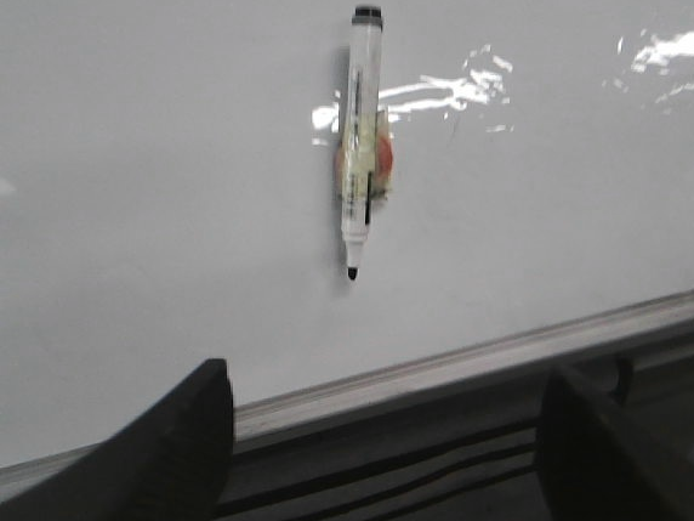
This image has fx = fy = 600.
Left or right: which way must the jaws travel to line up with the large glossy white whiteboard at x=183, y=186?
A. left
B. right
A
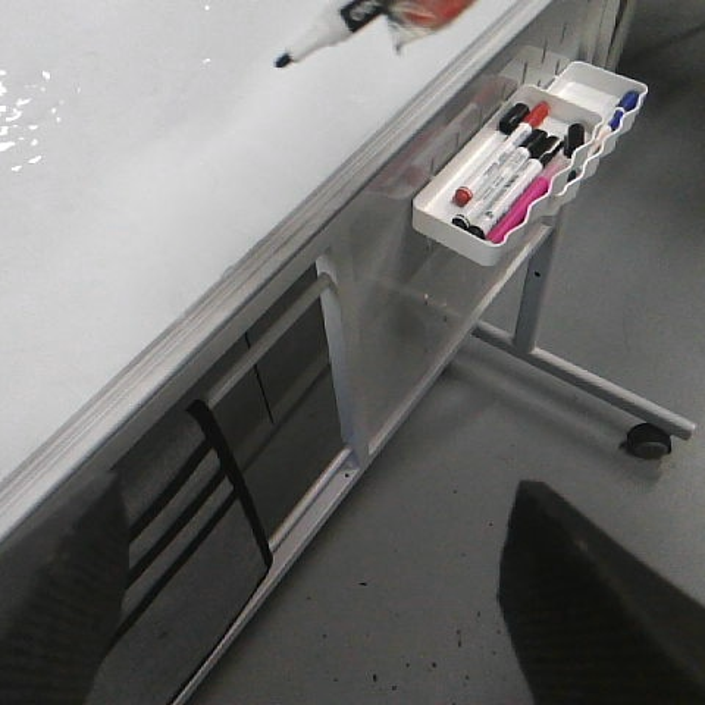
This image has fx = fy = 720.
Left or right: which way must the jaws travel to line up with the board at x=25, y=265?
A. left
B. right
A
